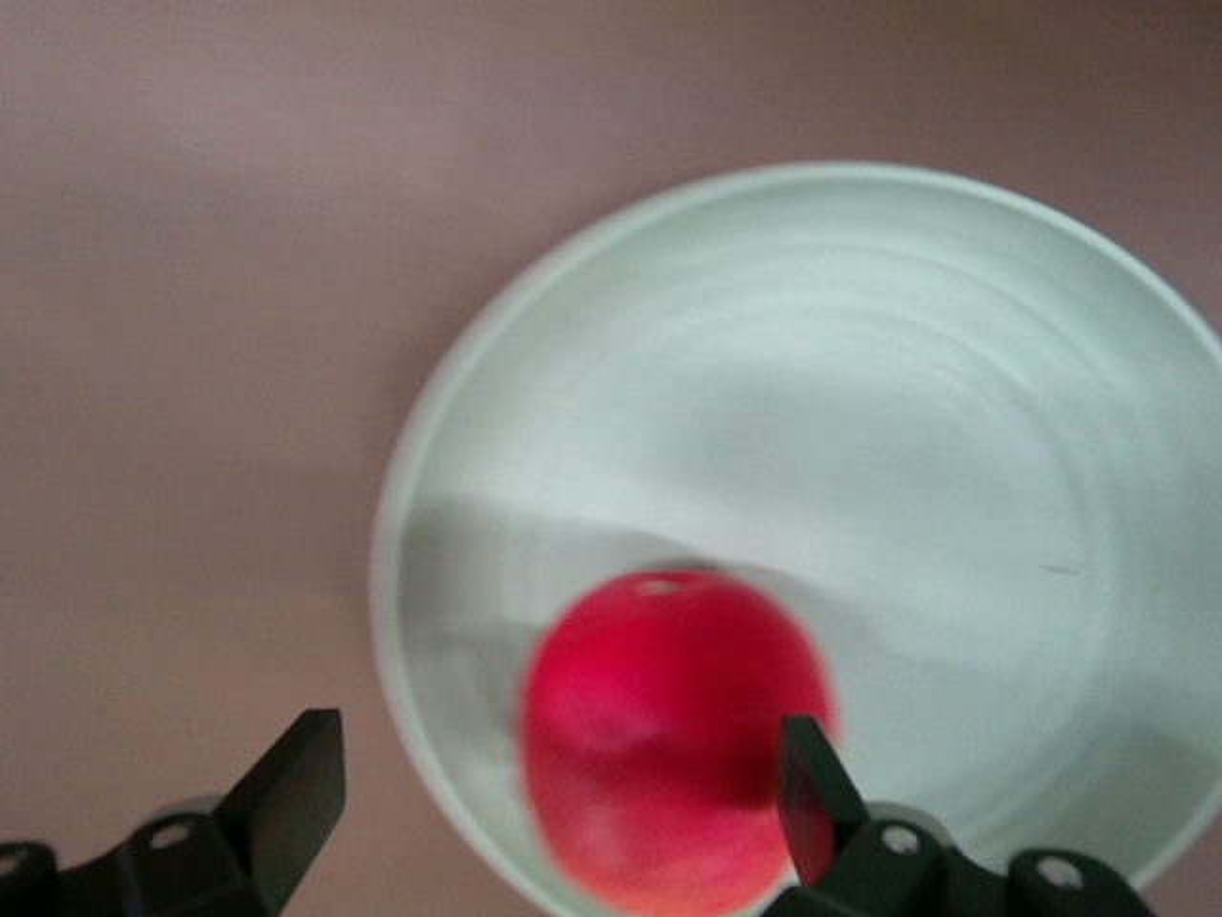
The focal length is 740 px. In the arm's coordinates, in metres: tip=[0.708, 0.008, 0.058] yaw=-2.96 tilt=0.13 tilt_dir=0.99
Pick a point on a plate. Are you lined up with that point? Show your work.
Plate: pixel (888, 392)
Spot straight below the gripper: (567, 730)
Error right in the picture: about 0.080 m
Error up in the picture: about 0.070 m
Picture right, in the arm's axes = (cos(yaw), sin(yaw)) = (cos(-2.96), sin(-2.96)) = (-0.984, -0.181)
Picture up, in the arm's axes = (-sin(yaw), cos(yaw)) = (0.181, -0.984)
Move = error right * picture right + error up * picture up = 0.080 * (-0.984, -0.181) + 0.070 * (0.181, -0.984) = (-0.066, -0.083) m
New position = tip + move = (0.708, 0.008) + (-0.066, -0.083) = (0.642, -0.075) m
Length of the move = sqrt((-0.066)^2 + (-0.083)^2) = 0.106 m
Lined up (within 0.02 m)? 0.106 >= 0.02, so no
